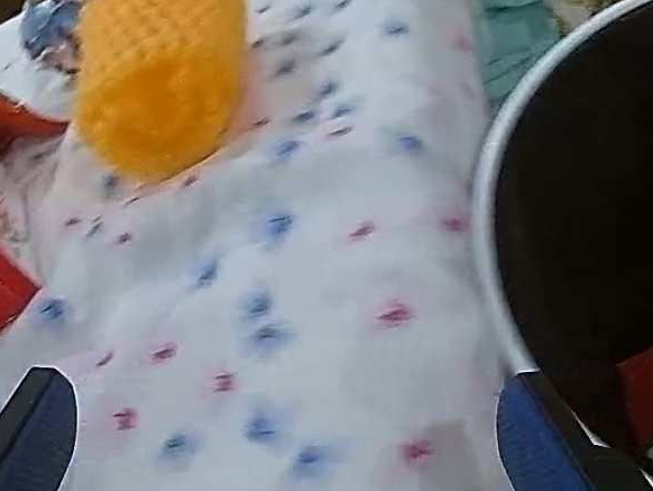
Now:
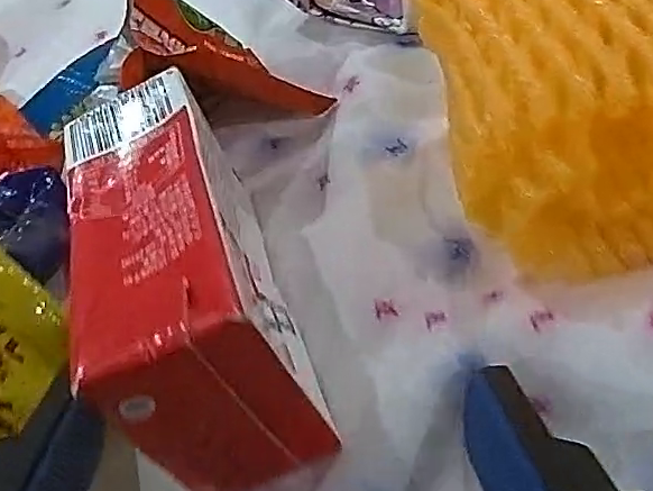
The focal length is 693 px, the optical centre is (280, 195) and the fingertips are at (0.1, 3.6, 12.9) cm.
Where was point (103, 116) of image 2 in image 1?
out of view
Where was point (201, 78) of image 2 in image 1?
out of view
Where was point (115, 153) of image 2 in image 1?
out of view
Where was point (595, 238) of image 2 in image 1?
[163, 152]
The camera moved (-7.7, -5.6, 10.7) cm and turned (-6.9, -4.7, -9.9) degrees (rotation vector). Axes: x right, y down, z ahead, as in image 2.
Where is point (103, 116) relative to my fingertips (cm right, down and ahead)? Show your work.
Same point in image 1: out of view, so can't triangulate
Depth by eye ≈ 15.7 cm
Right of the camera = (x - centre x) × depth / focal length = (103 - 280) × 15.7 / 693 = -4.0 cm
Down from the camera = (y - centre y) × depth / focal length = (116 - 195) × 15.7 / 693 = -1.8 cm
Offset = (right, down, depth) - fingertips = (-4.0, -1.8, 15.7) - (0.1, 3.6, 12.9) = (-4.1, -5.4, 2.8) cm
Between the fingers? no
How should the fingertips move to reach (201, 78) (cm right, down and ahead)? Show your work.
Same point in image 1: out of view, so can't triangulate
Depth by eye ≈ 18.3 cm
Right of the camera = (x - centre x) × depth / focal length = (201 - 280) × 18.3 / 693 = -2.1 cm
Down from the camera = (y - centre y) × depth / focal length = (78 - 195) × 18.3 / 693 = -3.1 cm
Offset = (right, down, depth) - fingertips = (-2.1, -3.1, 18.3) - (0.1, 3.6, 12.9) = (-2.2, -6.7, 5.4) cm
Between the fingers? no
